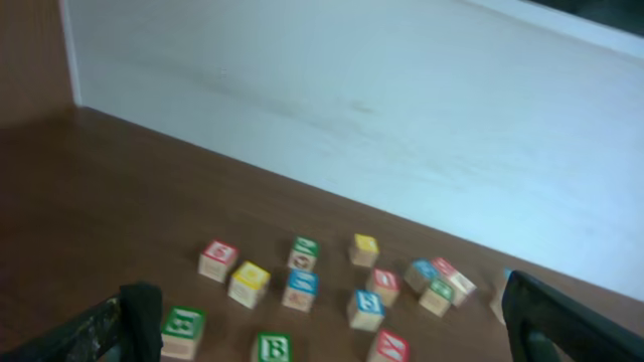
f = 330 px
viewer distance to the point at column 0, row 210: 38.0 cm.
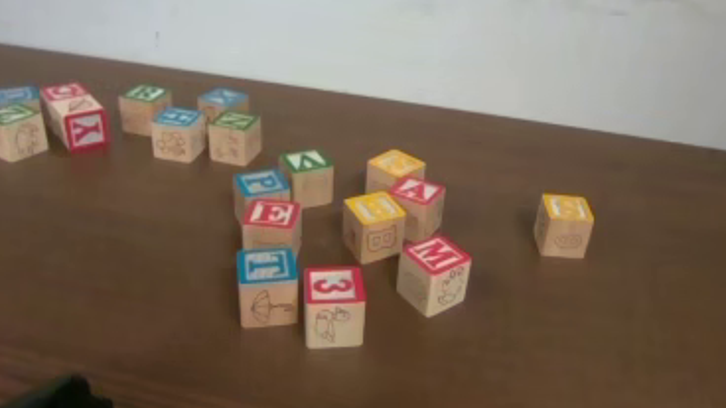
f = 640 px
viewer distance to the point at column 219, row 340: 34.3 cm.
